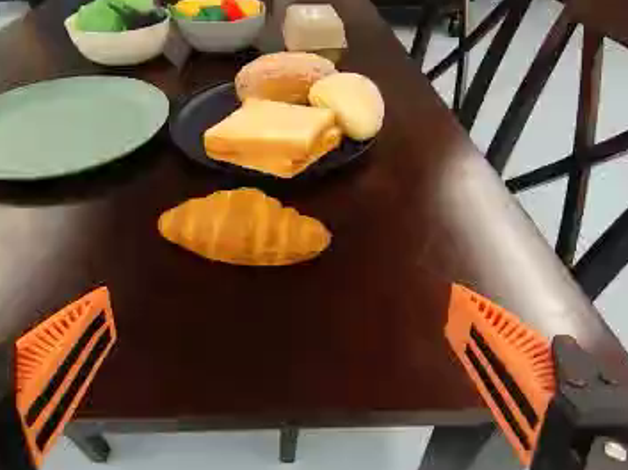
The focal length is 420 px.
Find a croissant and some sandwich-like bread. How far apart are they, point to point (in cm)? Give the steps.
Croissant: at (241, 225), depth ≈ 33.1 cm
Sandwich-like bread: at (265, 136), depth ≈ 41.4 cm
Offset in the image plane ≈ 8.3 cm
Depth offset = 41.4 − 33.1 = 8.3 cm
Straight-line distance = √(offset in the image plane² + depth offset²) = √(8.3² + 8.3²) = 11.7 cm
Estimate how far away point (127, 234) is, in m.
0.379
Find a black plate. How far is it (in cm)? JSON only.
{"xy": [217, 100], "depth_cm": 57.3}
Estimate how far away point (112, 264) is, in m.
0.351
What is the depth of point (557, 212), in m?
1.464
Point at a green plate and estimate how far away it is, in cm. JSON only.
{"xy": [56, 127], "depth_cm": 51.3}
